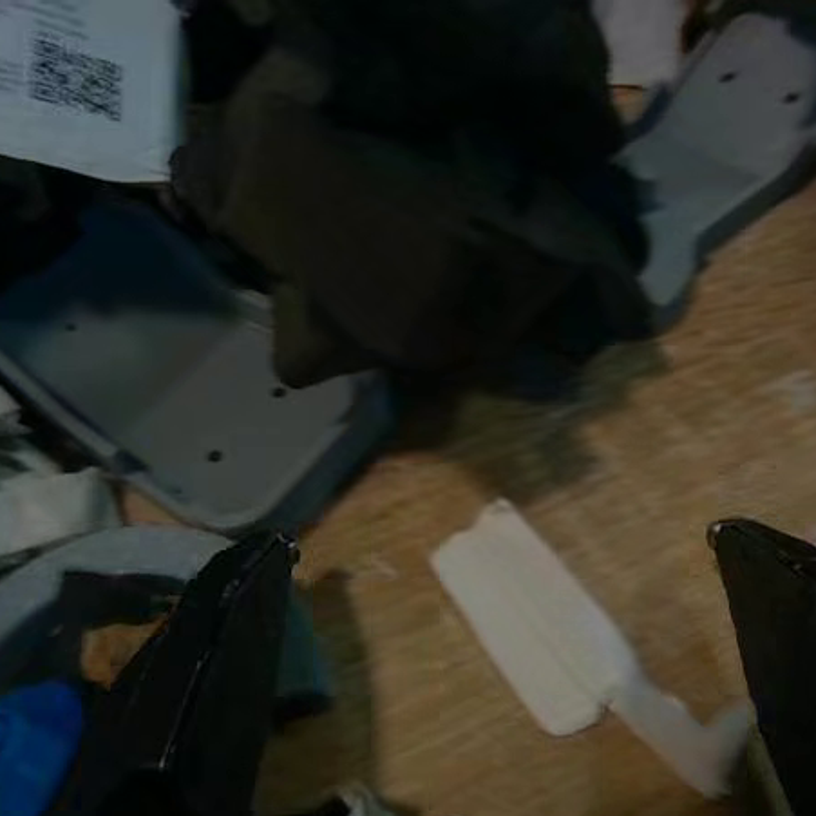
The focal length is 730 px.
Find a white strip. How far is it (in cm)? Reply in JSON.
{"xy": [545, 621], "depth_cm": 12.5}
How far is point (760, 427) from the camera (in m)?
0.149
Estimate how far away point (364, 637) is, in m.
0.126
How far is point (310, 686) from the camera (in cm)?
11.8
